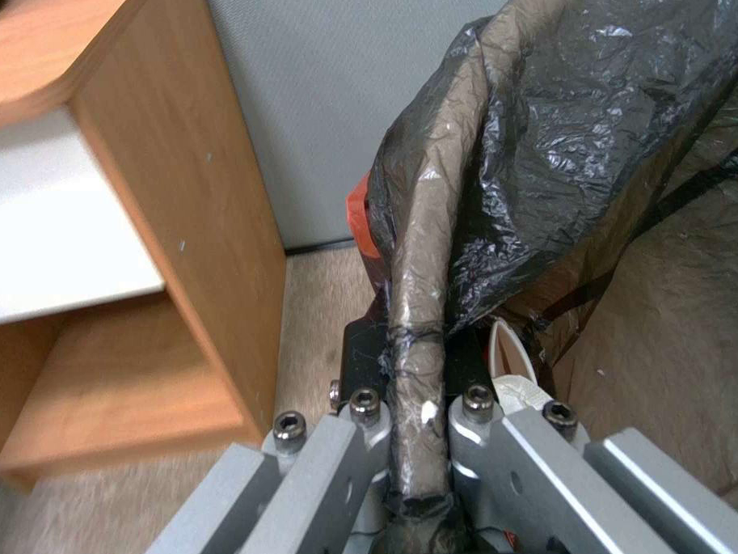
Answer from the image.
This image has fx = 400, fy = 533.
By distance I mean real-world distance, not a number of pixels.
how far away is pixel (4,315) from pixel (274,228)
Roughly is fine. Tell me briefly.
About 405 mm, straight-line.
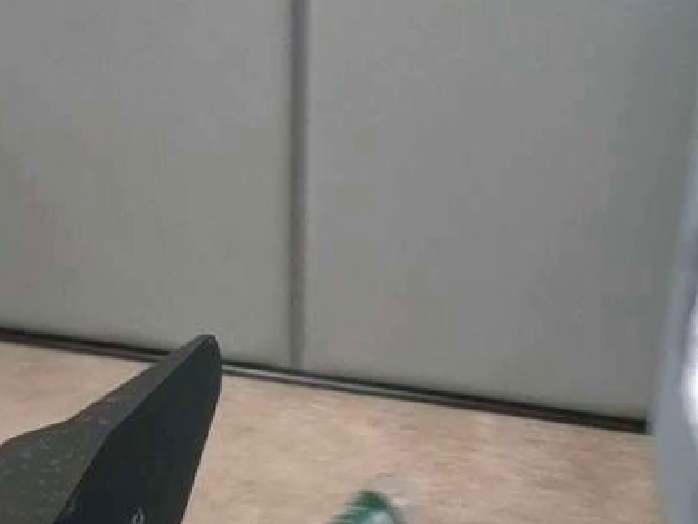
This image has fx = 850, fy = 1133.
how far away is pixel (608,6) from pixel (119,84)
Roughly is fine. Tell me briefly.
About 491 mm, straight-line.
